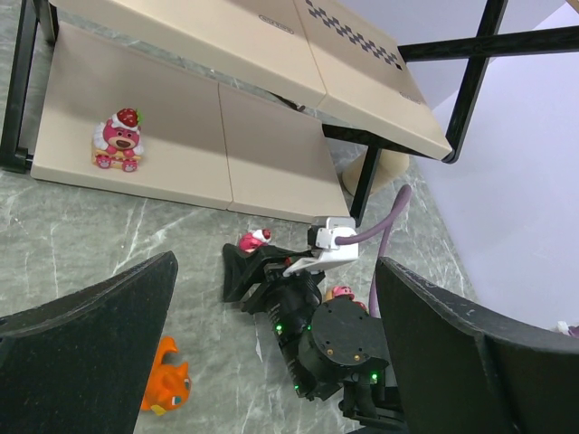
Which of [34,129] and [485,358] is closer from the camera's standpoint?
[485,358]

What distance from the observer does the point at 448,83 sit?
3.029 ft

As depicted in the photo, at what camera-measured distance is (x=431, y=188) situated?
97.5 centimetres

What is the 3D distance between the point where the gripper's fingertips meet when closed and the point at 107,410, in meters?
0.077

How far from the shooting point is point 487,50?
1.489 ft

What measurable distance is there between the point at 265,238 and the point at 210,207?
0.321 feet

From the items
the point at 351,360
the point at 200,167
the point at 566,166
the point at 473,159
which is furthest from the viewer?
the point at 473,159

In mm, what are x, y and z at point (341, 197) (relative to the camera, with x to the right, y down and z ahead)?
(95, -39, 633)

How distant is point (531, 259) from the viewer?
0.765 meters

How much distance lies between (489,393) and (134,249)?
0.401 meters

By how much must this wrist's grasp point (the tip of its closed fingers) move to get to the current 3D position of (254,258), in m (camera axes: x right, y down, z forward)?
(-0.029, 0.023, 0.219)

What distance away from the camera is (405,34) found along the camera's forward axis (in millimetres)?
774

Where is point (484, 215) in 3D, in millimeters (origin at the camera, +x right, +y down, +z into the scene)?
(477, -9, 855)

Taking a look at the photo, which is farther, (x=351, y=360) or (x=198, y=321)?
(x=198, y=321)

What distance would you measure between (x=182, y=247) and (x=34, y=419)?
378 mm

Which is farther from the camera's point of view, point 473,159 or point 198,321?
point 473,159

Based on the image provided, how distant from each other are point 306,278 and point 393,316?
257 millimetres

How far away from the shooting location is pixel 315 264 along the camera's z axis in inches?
13.42

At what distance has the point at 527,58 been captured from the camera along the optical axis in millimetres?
811

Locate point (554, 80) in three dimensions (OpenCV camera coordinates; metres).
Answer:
(0.581, -0.304, 0.765)

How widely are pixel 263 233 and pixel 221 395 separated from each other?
18.9 centimetres

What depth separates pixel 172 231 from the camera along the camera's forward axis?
1.451ft

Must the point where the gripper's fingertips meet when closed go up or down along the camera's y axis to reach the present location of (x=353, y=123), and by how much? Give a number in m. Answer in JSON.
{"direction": "up", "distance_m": 0.123}

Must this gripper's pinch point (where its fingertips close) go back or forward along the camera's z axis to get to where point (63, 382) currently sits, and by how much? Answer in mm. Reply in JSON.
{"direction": "back", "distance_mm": 73}

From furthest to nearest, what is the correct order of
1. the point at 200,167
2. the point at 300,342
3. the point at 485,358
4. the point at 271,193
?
the point at 271,193, the point at 200,167, the point at 300,342, the point at 485,358

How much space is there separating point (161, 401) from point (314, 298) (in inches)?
6.69

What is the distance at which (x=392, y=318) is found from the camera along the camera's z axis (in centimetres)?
12.2
